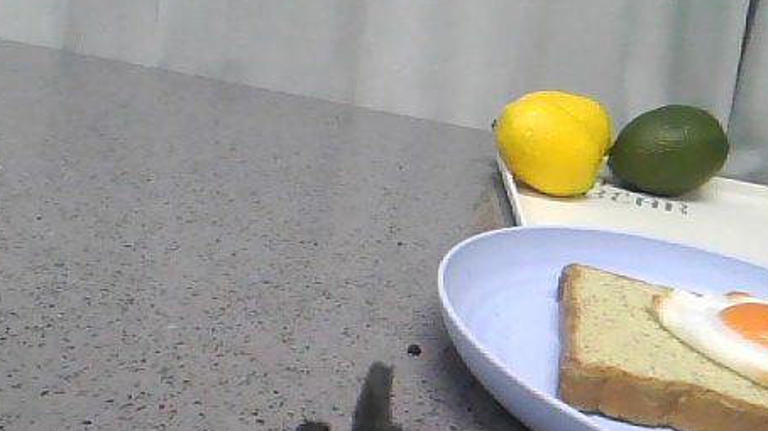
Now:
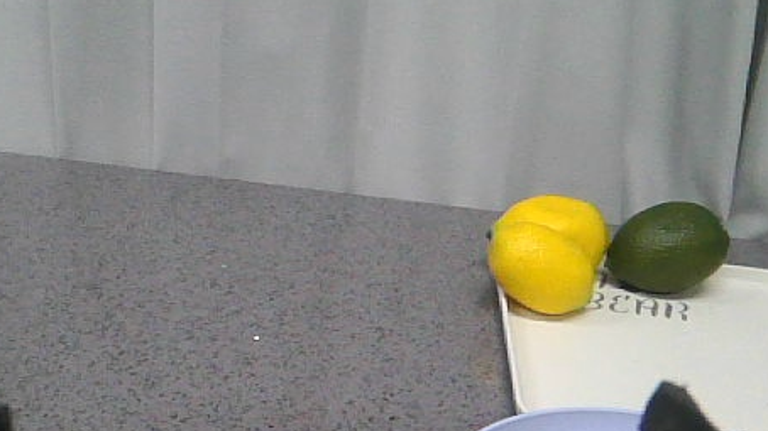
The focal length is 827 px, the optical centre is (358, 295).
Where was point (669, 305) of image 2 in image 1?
[668, 203]
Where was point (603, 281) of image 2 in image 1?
[604, 180]
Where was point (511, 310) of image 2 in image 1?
[515, 190]
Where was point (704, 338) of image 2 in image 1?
[705, 227]
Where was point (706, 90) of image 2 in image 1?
[707, 18]
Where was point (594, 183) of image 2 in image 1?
hidden
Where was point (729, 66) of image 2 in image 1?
out of view
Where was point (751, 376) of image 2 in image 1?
[753, 254]
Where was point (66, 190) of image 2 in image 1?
[66, 71]
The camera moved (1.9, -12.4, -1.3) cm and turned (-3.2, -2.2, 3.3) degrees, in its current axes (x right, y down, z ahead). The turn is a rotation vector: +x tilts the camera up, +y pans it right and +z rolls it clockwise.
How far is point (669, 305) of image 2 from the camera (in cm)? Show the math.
In image 1: (668, 203)
Lens distortion: small
Corrected for the turn = (668, 203) rotated by (3.2, 2.2, -3.3) degrees = (700, 135)
Disparity in y = 135 − 305 = -170 px
Pixels from centre = 135 − 295 = -160 px
Depth = (focal length × move down − pixels from centre × move ahead) / disparity = (827 × (-12.4) − (-160) × (-1.3)) / (-170) = (-10254.8 − 208) / (-170) = -10462.8 / (-170) = 61.5 cm
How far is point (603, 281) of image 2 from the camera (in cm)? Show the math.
In image 1: (604, 180)
Lens distortion: small
Corrected for the turn = (604, 180) rotated by (3.2, 2.2, -3.3) degrees = (633, 116)
Disparity in y = 116 − 281 = -165 px
Pixels from centre = 116 − 295 = -179 px
Depth = (focal length × move down − pixels from centre × move ahead) / disparity = (827 × (-12.4) − (-179) × (-1.3)) / (-165) = (-10254.8 − 232.7) / (-165) = -10487.5 / (-165) = 63.6 cm
